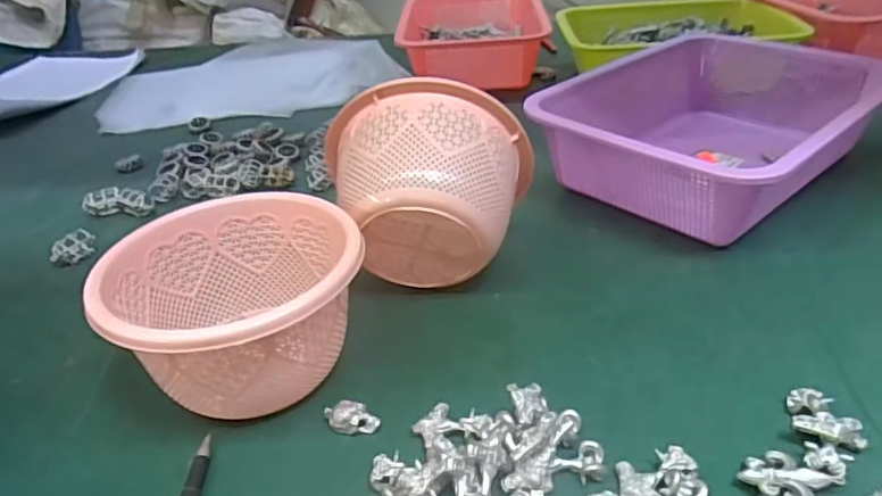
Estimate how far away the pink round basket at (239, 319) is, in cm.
38.9
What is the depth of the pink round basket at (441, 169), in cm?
44.6
